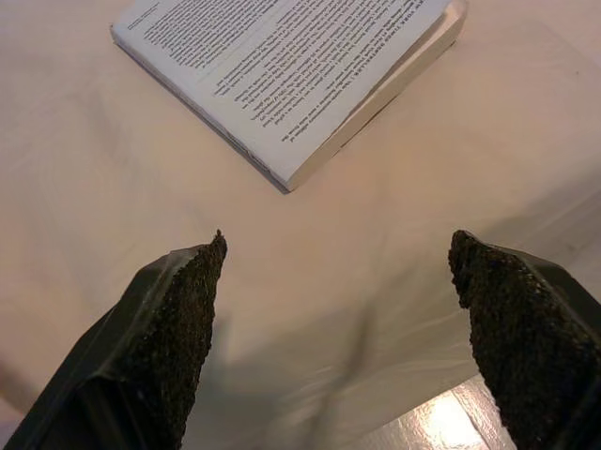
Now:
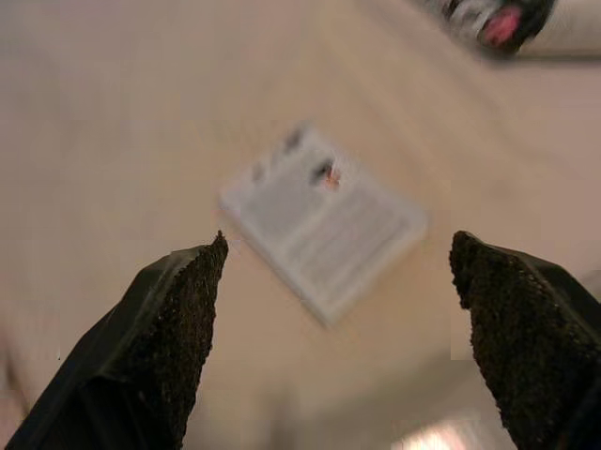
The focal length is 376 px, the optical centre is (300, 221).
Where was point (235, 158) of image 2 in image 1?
out of view
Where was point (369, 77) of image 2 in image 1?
out of view
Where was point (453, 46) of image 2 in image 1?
out of view
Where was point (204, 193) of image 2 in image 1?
[95, 24]
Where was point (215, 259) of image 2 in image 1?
on the gripper
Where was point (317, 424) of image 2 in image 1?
[265, 359]
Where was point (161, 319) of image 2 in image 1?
on the gripper
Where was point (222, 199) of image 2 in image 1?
[120, 26]
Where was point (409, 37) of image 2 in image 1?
out of view
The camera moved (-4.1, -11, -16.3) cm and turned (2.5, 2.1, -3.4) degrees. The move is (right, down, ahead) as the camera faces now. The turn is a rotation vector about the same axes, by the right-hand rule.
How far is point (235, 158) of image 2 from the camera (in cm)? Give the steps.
Same point in image 1: out of view, so can't triangulate
Depth by eye ≈ 45.7 cm
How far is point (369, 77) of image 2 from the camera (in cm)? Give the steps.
Same point in image 1: out of view, so can't triangulate
Depth by eye ≈ 49.9 cm
